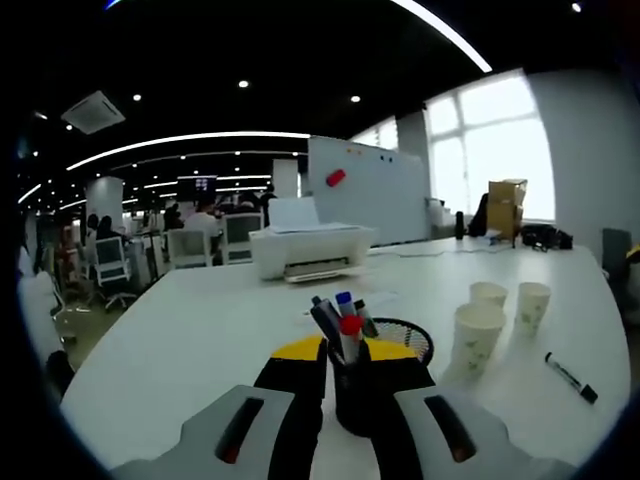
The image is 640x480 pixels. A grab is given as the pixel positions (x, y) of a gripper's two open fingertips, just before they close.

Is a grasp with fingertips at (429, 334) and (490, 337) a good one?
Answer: No

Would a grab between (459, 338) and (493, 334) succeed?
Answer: No

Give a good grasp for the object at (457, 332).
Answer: [[445, 329], [507, 339]]

